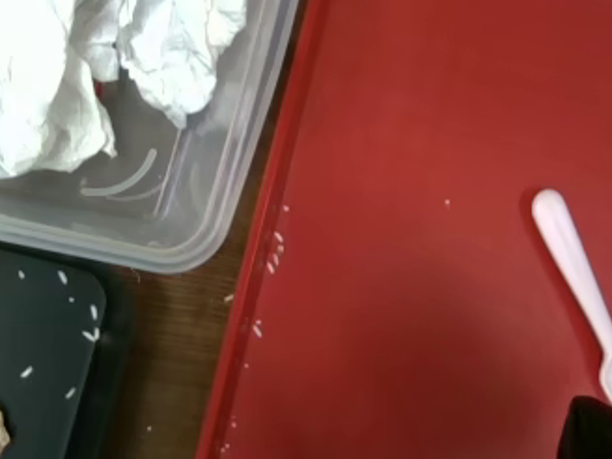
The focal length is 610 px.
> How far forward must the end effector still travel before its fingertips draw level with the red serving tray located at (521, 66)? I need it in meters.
roughly 0.270 metres
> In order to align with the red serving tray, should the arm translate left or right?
right
